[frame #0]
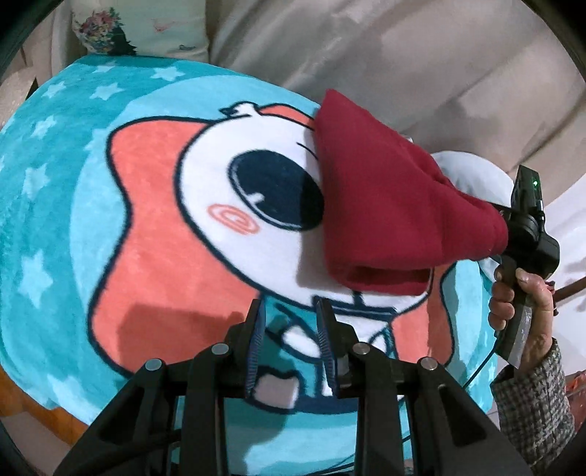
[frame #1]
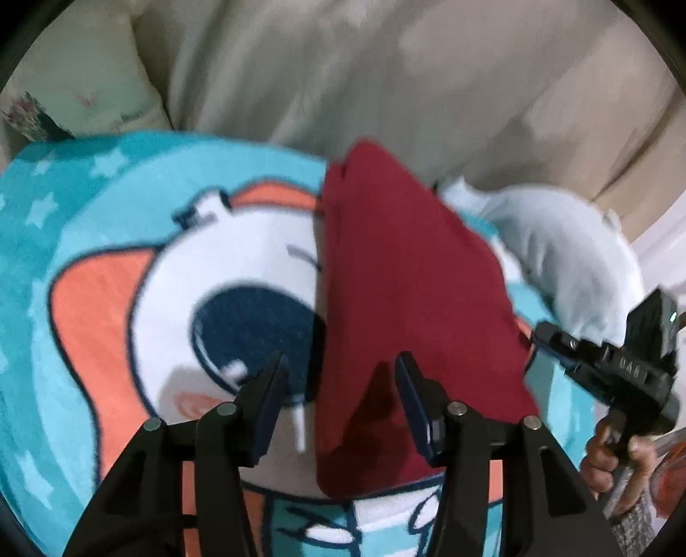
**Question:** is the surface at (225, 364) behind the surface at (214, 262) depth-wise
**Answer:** no

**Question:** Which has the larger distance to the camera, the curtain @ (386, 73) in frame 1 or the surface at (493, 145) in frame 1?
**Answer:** surface at (493, 145) in frame 1

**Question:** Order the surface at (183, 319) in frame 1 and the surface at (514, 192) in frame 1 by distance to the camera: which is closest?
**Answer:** surface at (183, 319) in frame 1

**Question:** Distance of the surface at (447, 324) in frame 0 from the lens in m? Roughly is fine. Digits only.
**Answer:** 0.26

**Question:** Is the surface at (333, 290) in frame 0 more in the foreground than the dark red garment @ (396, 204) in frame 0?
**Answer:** no

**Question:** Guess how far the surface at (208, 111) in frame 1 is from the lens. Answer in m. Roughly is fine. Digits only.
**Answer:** 0.26

